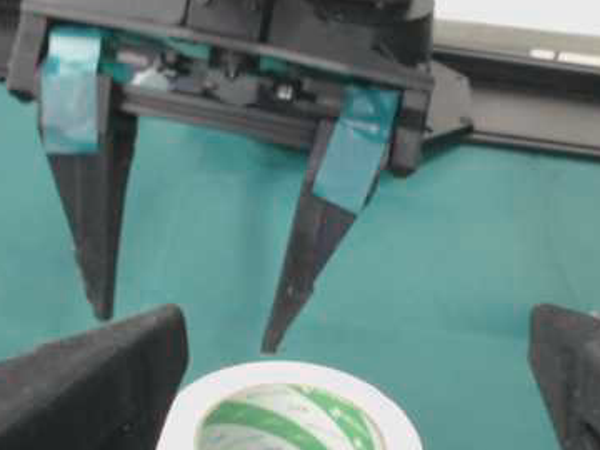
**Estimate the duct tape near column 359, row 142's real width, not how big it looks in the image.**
approximately 1.8 centimetres

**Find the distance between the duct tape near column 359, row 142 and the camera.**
approximately 33.8 centimetres

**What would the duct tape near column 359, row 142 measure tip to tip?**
approximately 3.8 centimetres

